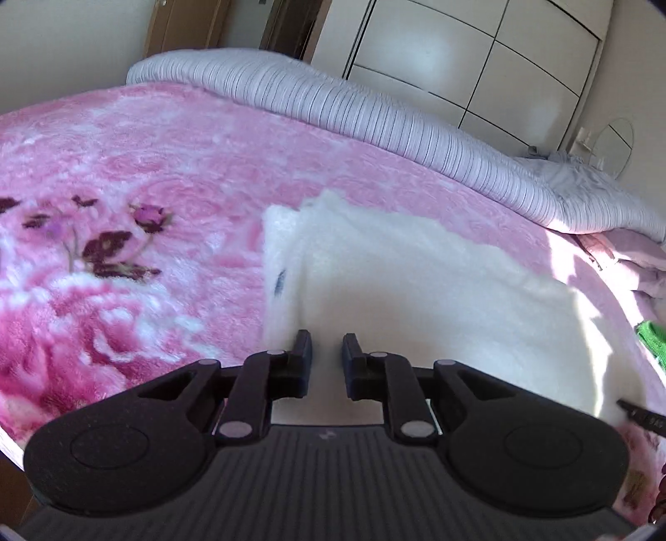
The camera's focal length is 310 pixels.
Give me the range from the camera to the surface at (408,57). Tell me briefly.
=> About 66.2 inches from the camera.
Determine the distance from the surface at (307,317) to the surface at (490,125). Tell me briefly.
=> Approximately 89.4 inches.
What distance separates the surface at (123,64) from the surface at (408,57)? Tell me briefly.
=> Straight line: 71.8 inches.
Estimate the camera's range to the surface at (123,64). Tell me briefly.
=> Depth: 46.5 inches.
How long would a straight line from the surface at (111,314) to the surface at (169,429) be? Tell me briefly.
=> Looks like 5.2 inches.
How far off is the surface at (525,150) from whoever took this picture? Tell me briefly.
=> Estimated at 71.2 inches.
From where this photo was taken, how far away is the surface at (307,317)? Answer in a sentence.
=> The depth is 6.5 inches.
